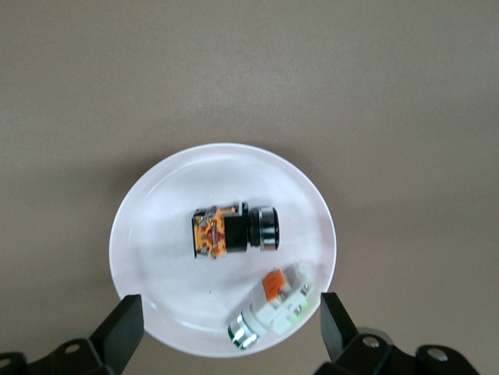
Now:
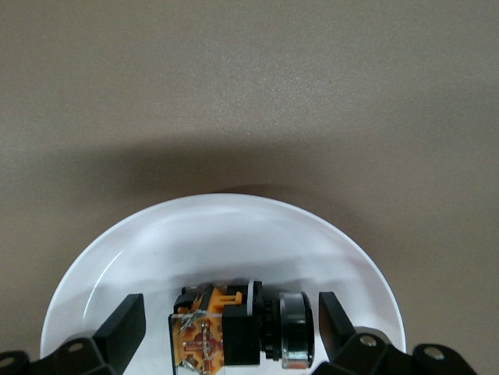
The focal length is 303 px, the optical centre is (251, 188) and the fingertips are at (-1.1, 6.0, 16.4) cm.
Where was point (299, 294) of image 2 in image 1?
[271, 208]
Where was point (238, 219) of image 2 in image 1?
[232, 162]
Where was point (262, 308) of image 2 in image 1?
[247, 216]
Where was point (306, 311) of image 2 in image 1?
[275, 217]
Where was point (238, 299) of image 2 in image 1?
[232, 211]
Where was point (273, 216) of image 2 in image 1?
[254, 160]
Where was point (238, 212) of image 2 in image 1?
[230, 159]
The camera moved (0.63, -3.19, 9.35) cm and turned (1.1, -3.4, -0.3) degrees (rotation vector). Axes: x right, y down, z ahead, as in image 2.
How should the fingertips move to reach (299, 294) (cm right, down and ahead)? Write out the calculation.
In image 1: (271, 208)
Lens distortion: small
Without the rotation = (271, 208) rotated by (-1.1, 3.4, 0.3) degrees = (289, 214)
Parallax in y = 214 - 294 = -80 px
Pixels from centre = 214 - 188 = 26 px
Depth = (focal length * move down - pixels from centre * move ahead) / parallax = (303 * (-3.19) - 26 * 9.35) / (-80) = (-966.57 - 243.1) / (-80) = -1209.67 / (-80) = 15.1 cm
Right of the camera = (x - centre x) * depth / focal length = (299 - 251) * 15.1 / 303 = 2.4 cm
Down from the camera = (y - centre y) * depth / focal length = (294 - 188) * 15.1 / 303 = 5.3 cm
From the fingertips = (right, down, depth) - fingertips = (2.4, 5.3, 15.1) - (-1.1, 6.0, 16.4) = (3.5, -0.7, -1.3) cm
Would the fingertips close on that exact spot? maybe
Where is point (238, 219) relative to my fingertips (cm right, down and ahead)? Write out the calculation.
In image 1: (232, 162)
Lens distortion: small
Without the rotation = (232, 162) rotated by (-1.1, 3.4, 0.3) degrees = (250, 168)
Parallax in y = 168 - 219 = -51 px
Pixels from centre = 168 - 188 = -20 px
Depth = (focal length * move down - pixels from centre * move ahead) / parallax = (303 * (-3.19) - (-20) * 9.35) / (-51) = (-966.57 - (-187)) / (-51) = -779.57 / (-51) = 15.3 cm
Right of the camera = (x - centre x) * depth / focal length = (238 - 251) * 15.3 / 303 = -0.7 cm
Down from the camera = (y - centre y) * depth / focal length = (219 - 188) * 15.3 / 303 = 1.6 cm
From the fingertips = (right, down, depth) - fingertips = (-0.7, 1.6, 15.3) - (-1.1, 6.0, 16.4) = (0.4, -4.4, -1.1) cm
Would the fingertips close on that exact spot? no
